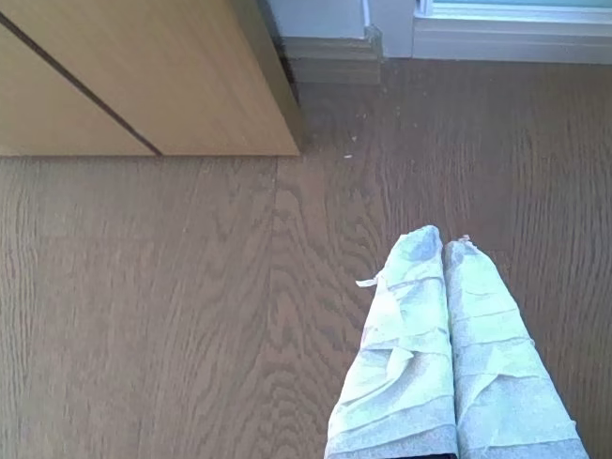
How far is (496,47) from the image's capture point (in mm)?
686

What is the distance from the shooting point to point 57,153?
0.71 m

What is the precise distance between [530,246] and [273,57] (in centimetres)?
33.9

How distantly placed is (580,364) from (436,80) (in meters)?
0.36

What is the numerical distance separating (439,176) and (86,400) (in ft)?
1.49

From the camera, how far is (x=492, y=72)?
2.318ft

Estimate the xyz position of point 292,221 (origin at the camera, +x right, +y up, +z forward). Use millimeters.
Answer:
(-13, 8, 694)

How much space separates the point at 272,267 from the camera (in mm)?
685

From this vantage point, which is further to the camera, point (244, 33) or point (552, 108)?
point (552, 108)

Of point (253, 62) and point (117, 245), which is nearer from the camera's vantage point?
point (253, 62)

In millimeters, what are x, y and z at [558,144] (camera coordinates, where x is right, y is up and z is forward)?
(287, 97, 679)

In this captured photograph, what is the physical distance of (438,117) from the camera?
703 mm

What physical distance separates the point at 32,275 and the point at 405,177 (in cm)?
42.4

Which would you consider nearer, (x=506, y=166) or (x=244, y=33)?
(x=244, y=33)

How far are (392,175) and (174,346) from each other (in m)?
0.30

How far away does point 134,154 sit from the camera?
706 millimetres

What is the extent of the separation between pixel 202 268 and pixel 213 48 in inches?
11.27

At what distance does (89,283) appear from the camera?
701 millimetres

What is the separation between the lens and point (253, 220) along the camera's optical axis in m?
0.70

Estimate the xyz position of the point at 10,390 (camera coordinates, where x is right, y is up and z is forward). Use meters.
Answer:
(-0.314, -0.174, 0.688)

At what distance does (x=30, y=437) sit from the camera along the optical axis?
0.67m
